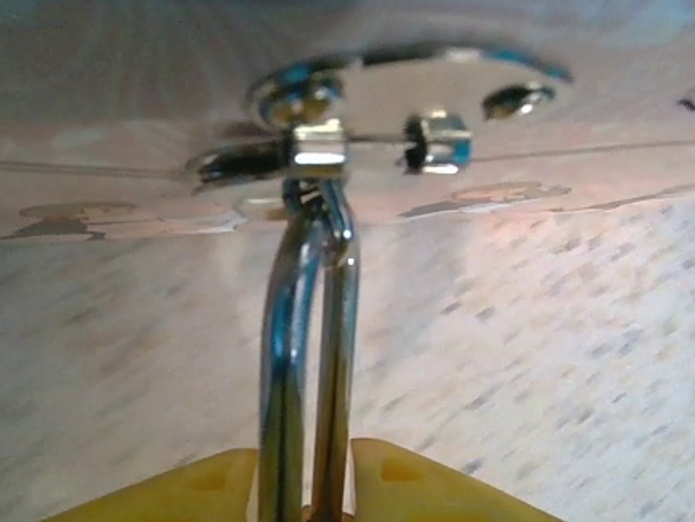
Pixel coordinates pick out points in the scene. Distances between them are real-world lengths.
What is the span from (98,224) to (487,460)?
0.090 metres

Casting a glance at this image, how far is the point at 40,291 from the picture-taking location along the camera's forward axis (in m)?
0.099

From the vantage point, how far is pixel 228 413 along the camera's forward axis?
0.110 meters

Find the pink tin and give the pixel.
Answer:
(13, 108)

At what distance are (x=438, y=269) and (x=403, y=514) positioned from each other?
68 mm

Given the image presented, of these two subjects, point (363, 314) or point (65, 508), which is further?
point (363, 314)

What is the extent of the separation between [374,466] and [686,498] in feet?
0.343

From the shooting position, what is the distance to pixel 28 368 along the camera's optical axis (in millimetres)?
97

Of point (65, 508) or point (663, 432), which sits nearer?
point (65, 508)

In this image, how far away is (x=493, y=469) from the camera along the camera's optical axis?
5.15 inches

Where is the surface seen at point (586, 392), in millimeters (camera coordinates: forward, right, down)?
(143, 52, 29)

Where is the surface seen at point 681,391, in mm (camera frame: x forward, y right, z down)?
(155, 78, 31)

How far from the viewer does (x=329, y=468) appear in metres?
0.082

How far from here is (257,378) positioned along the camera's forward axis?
0.113 meters

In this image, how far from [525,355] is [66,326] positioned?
0.093 metres

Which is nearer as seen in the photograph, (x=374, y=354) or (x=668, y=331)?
(x=374, y=354)

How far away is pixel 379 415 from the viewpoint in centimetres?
12.2

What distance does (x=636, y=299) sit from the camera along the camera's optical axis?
0.503ft
